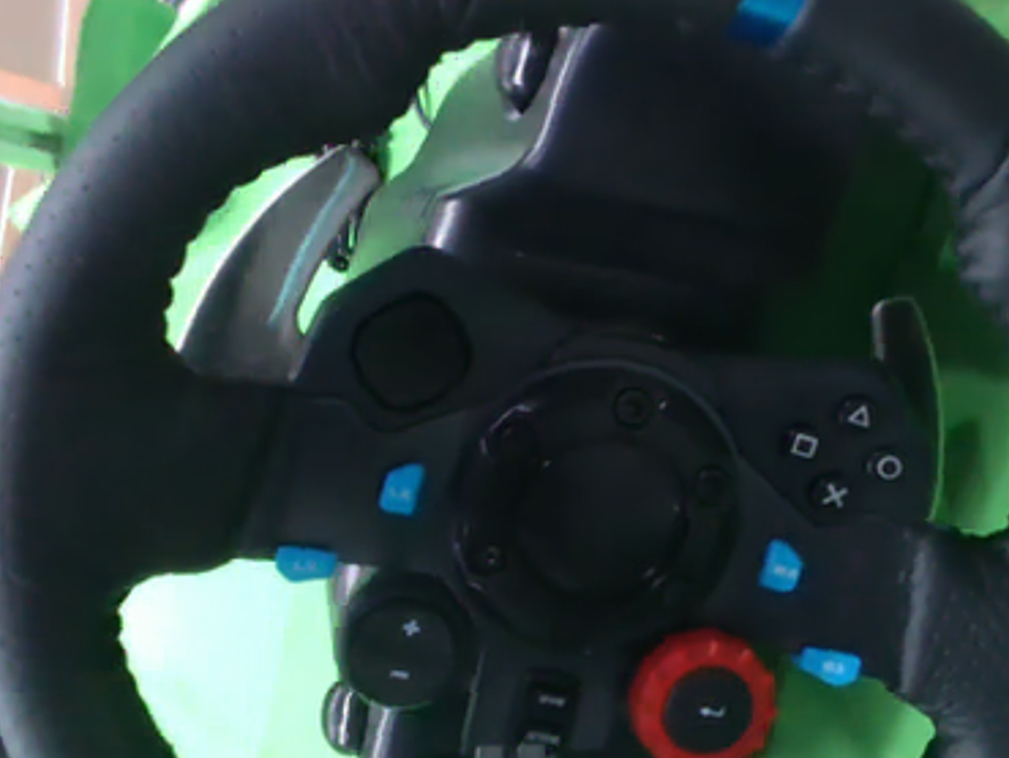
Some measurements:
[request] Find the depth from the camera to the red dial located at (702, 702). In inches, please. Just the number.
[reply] 11.6
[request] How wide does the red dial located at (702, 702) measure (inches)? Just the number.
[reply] 1.3
